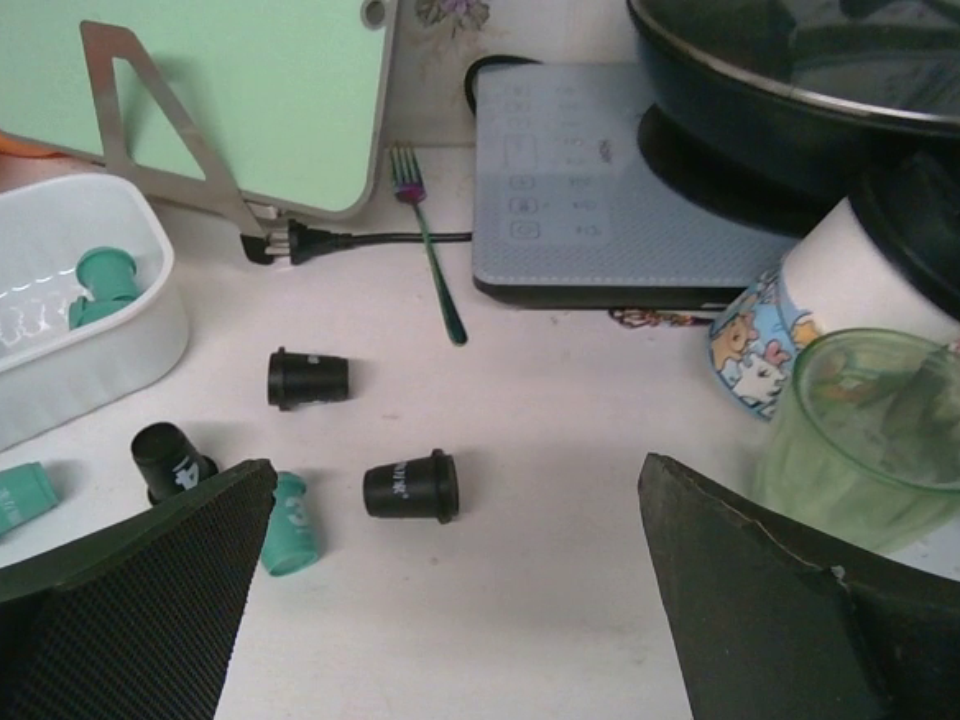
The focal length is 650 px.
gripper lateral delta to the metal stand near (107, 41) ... left 20 centimeters
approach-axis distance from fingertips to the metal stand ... 32 centimeters
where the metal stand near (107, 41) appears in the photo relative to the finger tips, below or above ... above
